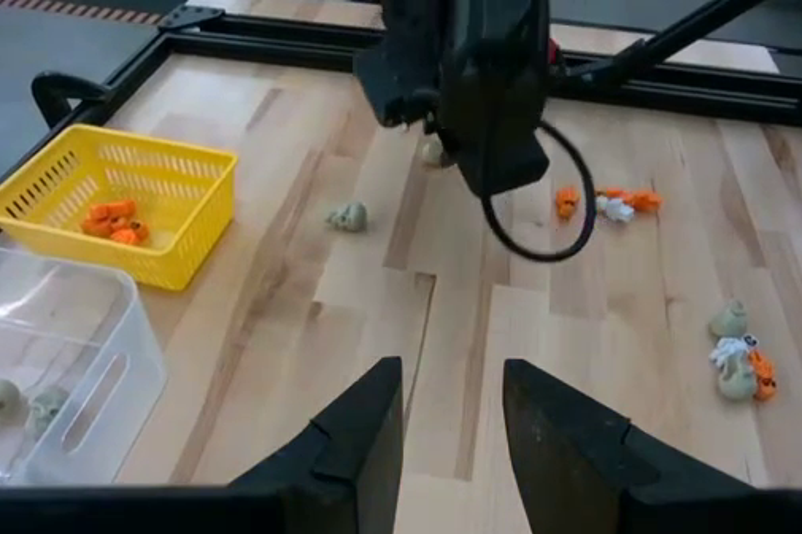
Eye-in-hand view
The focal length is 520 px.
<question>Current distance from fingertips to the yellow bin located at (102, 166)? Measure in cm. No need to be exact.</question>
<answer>45 centimetres</answer>
